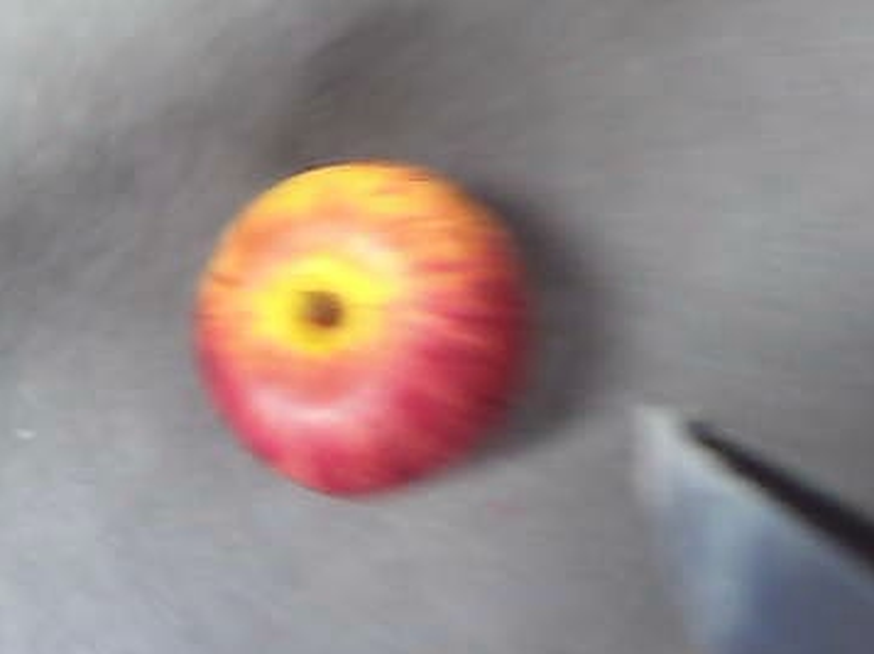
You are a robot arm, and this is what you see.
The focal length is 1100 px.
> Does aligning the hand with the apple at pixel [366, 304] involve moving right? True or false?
true
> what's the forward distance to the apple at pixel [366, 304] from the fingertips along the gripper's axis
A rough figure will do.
10 centimeters
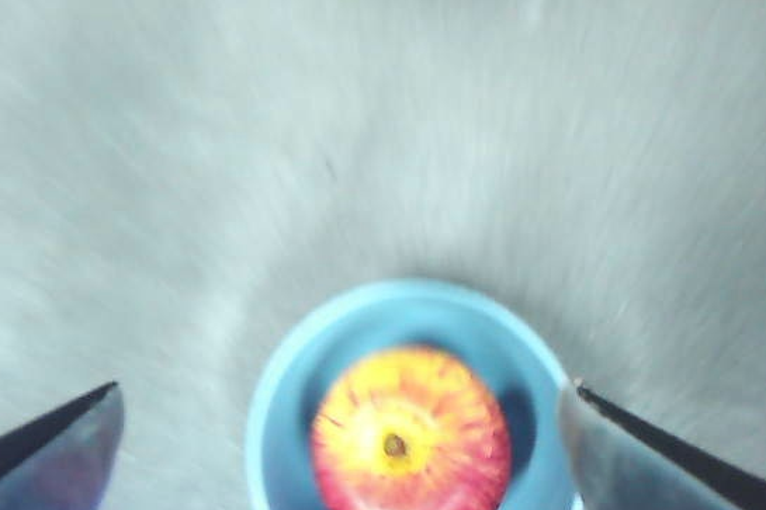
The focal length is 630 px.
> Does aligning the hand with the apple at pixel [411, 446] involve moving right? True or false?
true
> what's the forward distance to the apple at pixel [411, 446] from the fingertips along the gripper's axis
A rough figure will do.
7 centimeters
